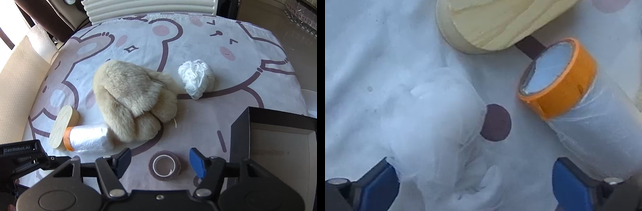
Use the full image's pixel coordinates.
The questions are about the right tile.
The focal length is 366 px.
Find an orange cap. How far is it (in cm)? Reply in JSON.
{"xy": [570, 89], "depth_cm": 17.1}
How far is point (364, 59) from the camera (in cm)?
17.2
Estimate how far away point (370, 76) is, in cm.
17.3
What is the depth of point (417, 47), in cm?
18.2
